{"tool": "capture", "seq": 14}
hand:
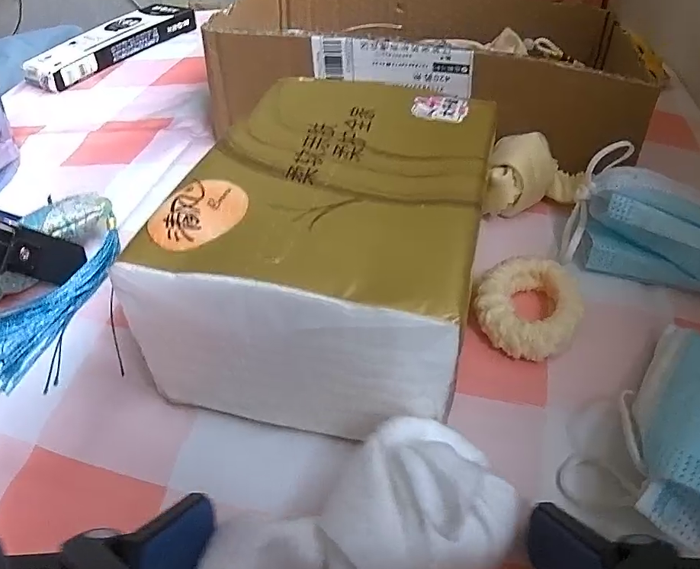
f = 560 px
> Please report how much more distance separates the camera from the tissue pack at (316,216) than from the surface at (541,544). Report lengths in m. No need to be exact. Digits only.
0.05
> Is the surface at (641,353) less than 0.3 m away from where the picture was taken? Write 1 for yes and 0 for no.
1
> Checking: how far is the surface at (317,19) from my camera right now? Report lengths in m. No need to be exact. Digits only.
0.38
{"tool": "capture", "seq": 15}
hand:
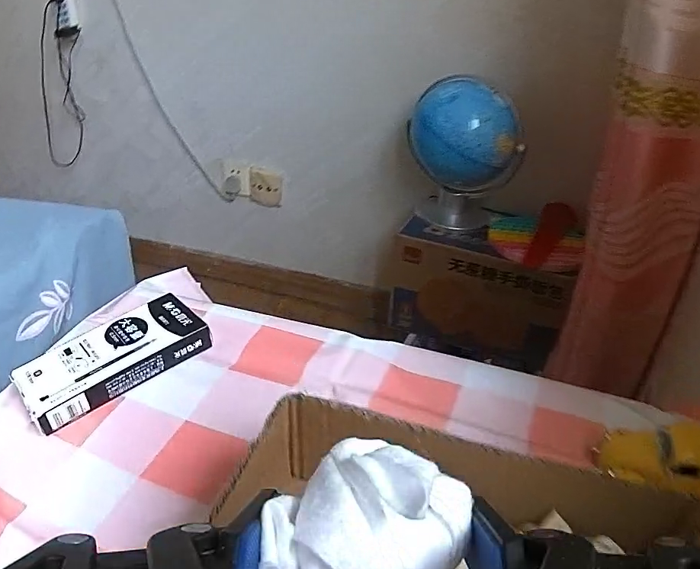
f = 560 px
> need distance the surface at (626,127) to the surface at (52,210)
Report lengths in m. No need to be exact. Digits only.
0.88
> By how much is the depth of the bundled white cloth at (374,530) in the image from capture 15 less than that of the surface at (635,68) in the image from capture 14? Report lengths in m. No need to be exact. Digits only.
0.16
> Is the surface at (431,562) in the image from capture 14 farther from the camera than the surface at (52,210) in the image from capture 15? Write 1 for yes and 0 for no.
0
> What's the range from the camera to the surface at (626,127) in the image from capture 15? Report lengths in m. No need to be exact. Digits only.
0.65
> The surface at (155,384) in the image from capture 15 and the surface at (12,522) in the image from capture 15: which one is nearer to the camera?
surface at (12,522) in the image from capture 15
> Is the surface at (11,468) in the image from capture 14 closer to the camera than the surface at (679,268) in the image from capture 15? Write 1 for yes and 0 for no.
1
